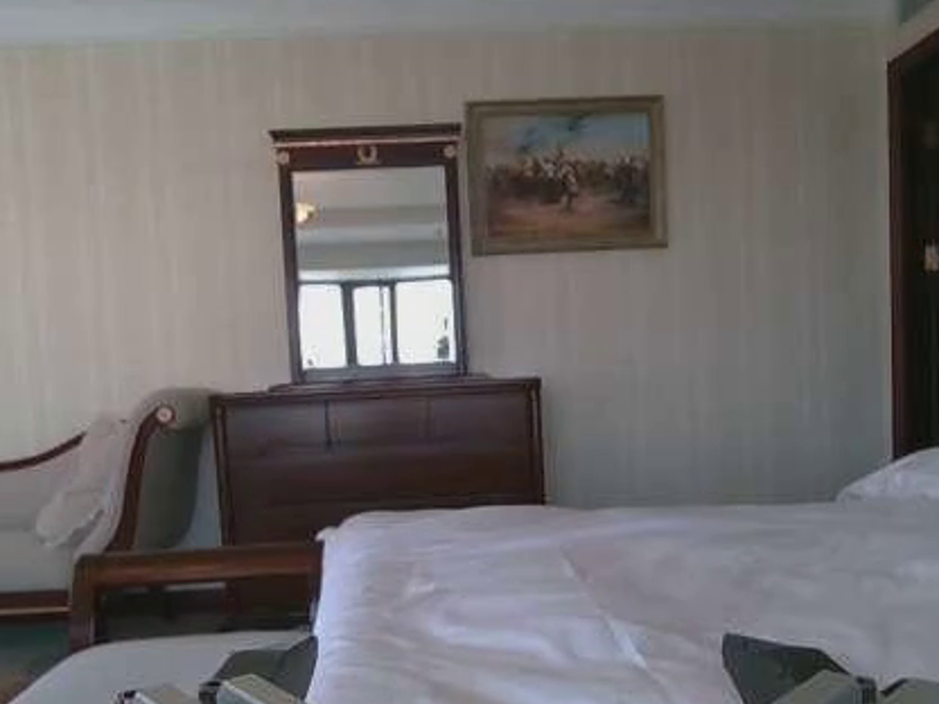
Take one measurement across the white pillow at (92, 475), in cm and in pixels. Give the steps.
True size ≈ 52.3 cm
Endpoints: (51, 548), (124, 420)
Size in the image = sqrt((124 - 51)^2 + (548 - 420)^2) = 147 px
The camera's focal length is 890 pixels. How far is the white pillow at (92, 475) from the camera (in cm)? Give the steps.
Depth = focal length * true size / size in the image = 890 * 52.3 / 147 = 316.6 cm
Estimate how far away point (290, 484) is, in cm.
307.8
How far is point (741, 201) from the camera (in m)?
3.60
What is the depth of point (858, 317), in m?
3.66
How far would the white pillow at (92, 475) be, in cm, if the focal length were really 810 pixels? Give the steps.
Depth = focal length * true size / size in the image = 810 * 52.3 / 147 = 288.2 cm
